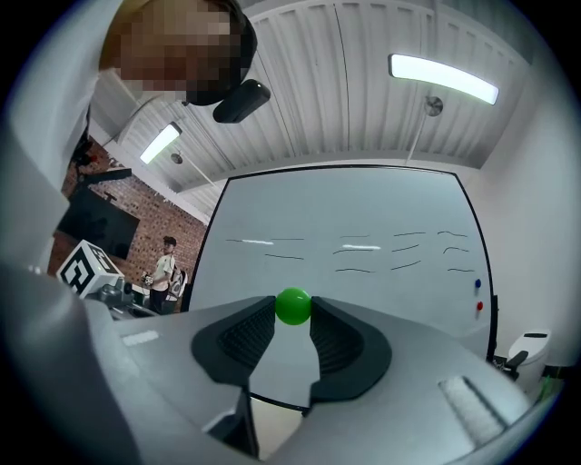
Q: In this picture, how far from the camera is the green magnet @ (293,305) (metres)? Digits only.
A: 0.099
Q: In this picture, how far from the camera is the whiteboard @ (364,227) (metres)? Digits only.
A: 0.419
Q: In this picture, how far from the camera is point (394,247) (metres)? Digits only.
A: 0.364
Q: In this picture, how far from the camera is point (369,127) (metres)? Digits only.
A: 1.200
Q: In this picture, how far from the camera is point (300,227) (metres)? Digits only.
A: 0.475
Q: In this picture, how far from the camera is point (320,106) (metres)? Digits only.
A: 1.129
